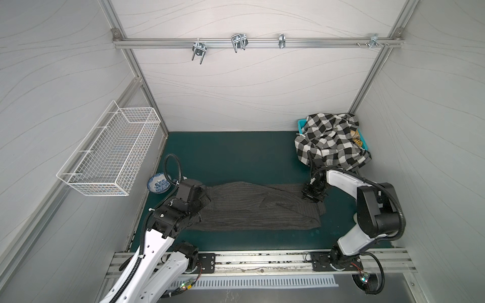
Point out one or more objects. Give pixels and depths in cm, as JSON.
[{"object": "white wire basket", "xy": [105, 163], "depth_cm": 68.7}, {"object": "horizontal aluminium rail", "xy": [118, 42], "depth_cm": 79.2}, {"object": "yellow patterned cloth", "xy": [354, 134], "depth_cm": 108.1}, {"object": "white slotted cable duct", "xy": [174, 284], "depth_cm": 70.8}, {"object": "metal bracket with bolts", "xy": [373, 41], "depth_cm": 79.1}, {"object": "metal double hook", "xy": [239, 41], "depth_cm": 79.1}]
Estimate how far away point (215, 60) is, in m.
0.904
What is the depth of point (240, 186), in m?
0.876
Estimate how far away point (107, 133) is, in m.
0.707
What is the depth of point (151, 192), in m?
0.933
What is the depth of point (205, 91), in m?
1.051
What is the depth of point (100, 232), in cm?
69.6
